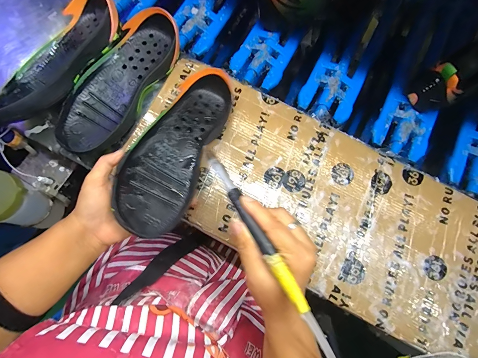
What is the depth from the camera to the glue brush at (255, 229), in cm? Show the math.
Edges: (210, 151), (305, 313)
Real span across the view ≈ 17.6 cm
Apparent span = √((305 - 210)² + (313 - 151)²) = 188 px
Focal length ≈ 260 px
Depth = focal length × real span / apparent span = 260 × 17.6 / 188 = 24.3 cm
